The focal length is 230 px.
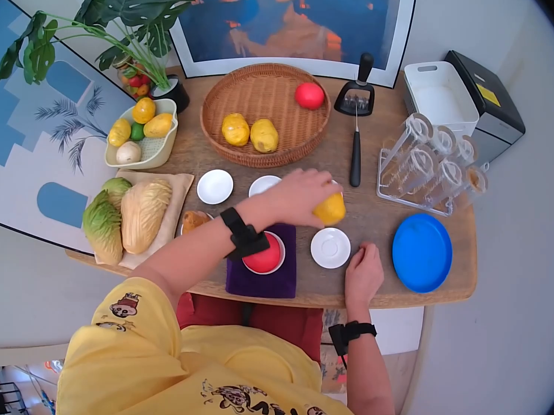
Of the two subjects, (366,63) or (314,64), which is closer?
(366,63)

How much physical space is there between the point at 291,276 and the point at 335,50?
0.614 m

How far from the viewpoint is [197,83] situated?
66.5 cm

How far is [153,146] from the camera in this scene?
0.581 metres

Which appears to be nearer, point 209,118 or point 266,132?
point 266,132

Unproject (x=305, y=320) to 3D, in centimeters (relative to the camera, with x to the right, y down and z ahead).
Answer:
(7.3, 27.4, 50.7)

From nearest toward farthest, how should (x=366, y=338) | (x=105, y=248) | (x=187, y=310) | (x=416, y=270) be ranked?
(x=366, y=338) → (x=105, y=248) → (x=416, y=270) → (x=187, y=310)

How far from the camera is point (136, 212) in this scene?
1.386 feet

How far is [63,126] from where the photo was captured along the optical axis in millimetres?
384

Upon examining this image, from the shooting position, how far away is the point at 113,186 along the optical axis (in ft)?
1.480

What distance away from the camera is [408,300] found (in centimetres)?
42.3

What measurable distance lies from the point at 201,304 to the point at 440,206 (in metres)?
0.630

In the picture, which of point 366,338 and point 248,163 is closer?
point 366,338

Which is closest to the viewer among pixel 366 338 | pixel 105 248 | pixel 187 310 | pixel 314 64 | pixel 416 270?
pixel 366 338

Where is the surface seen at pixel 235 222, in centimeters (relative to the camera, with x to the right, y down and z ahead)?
(-5.6, 2.1, 30.5)

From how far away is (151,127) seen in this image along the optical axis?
540 mm

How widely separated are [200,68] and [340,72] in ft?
1.454

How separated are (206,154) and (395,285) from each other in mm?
558

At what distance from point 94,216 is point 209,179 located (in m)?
0.278

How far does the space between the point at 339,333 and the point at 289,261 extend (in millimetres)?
184

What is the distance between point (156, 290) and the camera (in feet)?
0.721

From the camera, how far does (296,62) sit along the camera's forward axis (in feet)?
1.911

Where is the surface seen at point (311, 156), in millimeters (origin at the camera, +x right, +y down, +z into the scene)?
(84, -124, 545)
